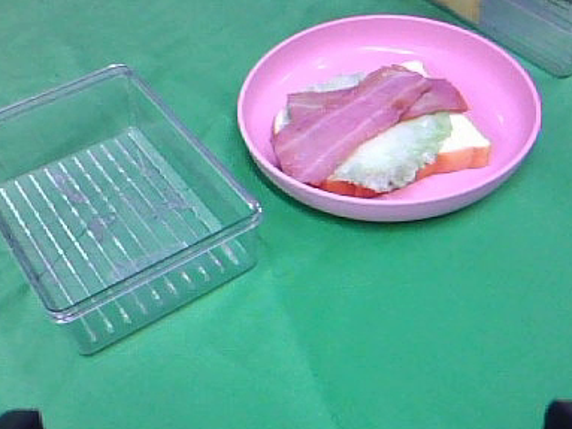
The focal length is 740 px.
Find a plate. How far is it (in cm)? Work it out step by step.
Position in the image: (498, 87)
Opposite edges: (238, 118), (539, 118)
Size in pixels = 539 - 238 = 301 px
Physical size ≈ 20.7 cm
Distance from the camera = focal length * physical size / size in pixels = 740 * 20.7 / 301 = 50.9 cm
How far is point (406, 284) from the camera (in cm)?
45.2
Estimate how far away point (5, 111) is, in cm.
50.6
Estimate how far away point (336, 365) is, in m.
0.417
